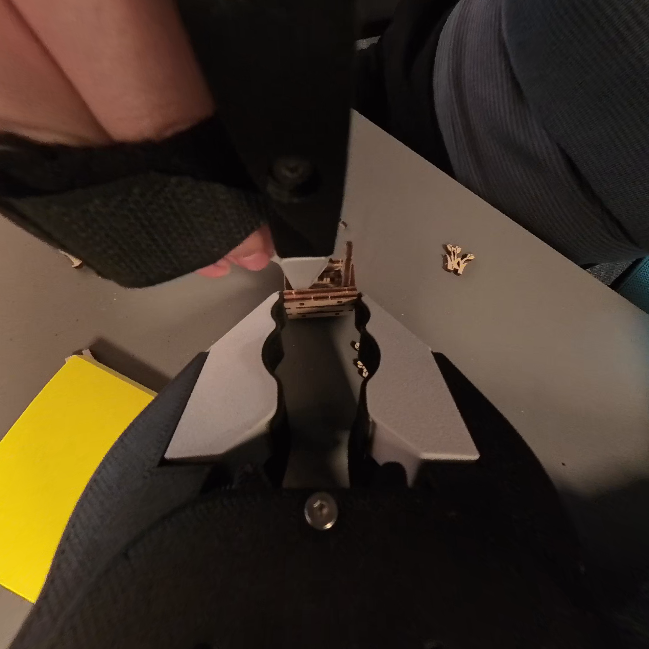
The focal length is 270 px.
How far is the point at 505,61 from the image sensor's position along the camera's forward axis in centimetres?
21.0

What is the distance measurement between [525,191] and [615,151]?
62 mm

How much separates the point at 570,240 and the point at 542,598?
0.294 metres

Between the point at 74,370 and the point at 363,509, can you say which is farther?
the point at 74,370

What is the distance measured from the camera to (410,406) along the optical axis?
7.5cm

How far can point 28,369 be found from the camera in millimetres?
126

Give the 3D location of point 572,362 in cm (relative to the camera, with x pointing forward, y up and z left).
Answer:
(17.0, -2.4, -15.5)

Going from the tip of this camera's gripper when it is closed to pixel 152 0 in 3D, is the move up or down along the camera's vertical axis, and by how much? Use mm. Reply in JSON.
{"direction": "up", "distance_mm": 20}

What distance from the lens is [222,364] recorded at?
0.291 ft

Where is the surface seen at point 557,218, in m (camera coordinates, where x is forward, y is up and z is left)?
(0.231, 0.090, -0.197)

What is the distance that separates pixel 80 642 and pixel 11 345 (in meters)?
0.150

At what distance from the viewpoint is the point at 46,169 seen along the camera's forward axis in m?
0.038

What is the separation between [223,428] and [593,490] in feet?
0.650

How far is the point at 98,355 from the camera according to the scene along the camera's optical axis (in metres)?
0.132

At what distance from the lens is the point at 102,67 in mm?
33

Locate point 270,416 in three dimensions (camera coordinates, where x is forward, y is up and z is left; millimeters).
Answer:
(71, -24, 14)

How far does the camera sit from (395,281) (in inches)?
6.67

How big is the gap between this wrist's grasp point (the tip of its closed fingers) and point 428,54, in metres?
0.315

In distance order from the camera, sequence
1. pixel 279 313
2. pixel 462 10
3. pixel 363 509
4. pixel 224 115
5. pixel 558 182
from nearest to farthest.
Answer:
pixel 224 115
pixel 363 509
pixel 279 313
pixel 558 182
pixel 462 10

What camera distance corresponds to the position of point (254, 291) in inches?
6.07

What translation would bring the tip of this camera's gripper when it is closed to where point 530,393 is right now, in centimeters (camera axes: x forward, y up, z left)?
(0.7, -5.6, -12.0)

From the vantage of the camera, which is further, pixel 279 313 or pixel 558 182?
pixel 558 182

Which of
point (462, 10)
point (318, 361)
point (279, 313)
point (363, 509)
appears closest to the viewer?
point (363, 509)

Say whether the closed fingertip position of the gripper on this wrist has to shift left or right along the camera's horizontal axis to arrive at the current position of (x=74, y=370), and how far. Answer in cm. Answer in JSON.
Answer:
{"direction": "left", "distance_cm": 11.1}

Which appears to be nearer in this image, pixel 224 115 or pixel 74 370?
pixel 224 115

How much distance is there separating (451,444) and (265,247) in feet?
0.241

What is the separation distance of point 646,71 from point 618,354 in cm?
15.6
